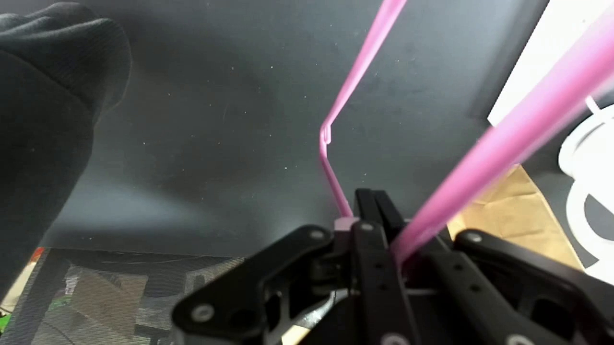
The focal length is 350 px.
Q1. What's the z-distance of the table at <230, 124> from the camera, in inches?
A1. 18.2 inches

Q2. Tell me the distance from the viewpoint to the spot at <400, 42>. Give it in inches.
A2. 16.2 inches

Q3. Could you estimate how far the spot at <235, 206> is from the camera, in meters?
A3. 0.556 meters

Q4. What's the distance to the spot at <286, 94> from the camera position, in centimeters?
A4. 44.3 centimeters

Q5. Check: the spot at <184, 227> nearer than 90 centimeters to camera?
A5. Yes

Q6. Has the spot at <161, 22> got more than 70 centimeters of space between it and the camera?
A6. No

